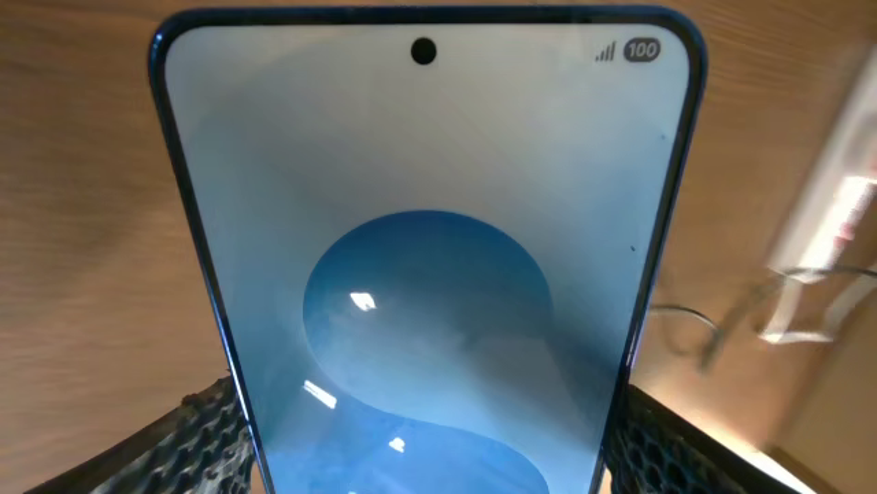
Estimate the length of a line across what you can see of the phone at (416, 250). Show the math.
Physical span: about 7.7 cm
Opposite edges: (198, 250), (659, 250)
Span in pixels = 659 - 198 = 461 px
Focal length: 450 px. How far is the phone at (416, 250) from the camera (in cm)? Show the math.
Distance from the camera = focal length * physical span / span in pixels = 450 * 7.7 / 461 = 7.5 cm
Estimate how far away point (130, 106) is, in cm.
13.3
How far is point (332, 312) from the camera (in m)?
0.080
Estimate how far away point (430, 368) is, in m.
0.085
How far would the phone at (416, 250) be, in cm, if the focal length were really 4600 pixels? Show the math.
Distance from the camera = focal length * physical span / span in pixels = 4600 * 7.7 / 461 = 76.8 cm
